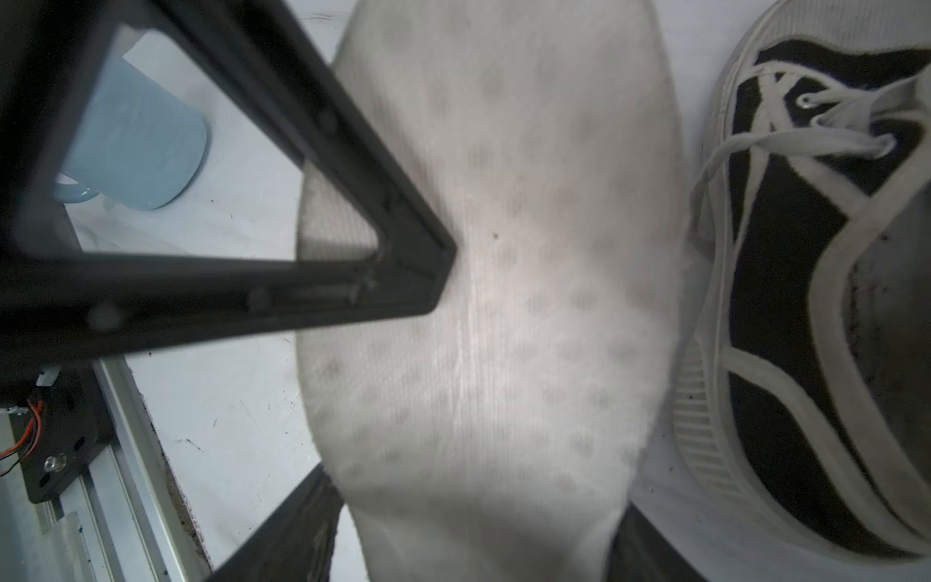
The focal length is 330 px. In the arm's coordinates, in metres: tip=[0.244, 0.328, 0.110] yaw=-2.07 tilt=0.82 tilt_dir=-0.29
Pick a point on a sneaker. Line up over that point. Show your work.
Sneaker: pixel (803, 431)
Going straight down, the gripper lands at: (490, 445)
Offset right in the picture ≈ 0.106 m
Offset up in the picture ≈ 0.011 m
Picture right, in the arm's axes = (cos(yaw), sin(yaw)) = (cos(-2.07), sin(-2.07)) = (-0.479, -0.878)
Picture up, in the arm's axes = (-sin(yaw), cos(yaw)) = (0.878, -0.479)
Move = offset right × picture right + offset up × picture up = 0.106 × (-0.479, -0.878) + 0.011 × (0.878, -0.479) = (-0.041, -0.098) m
Target = tip + move = (0.244, 0.328) + (-0.041, -0.098) = (0.203, 0.230) m
Length of the move = √((-0.041)² + (-0.098)²) = 0.106 m
Lined up to begin with (within 0.02 m)? 0.106 ≥ 0.02, so no
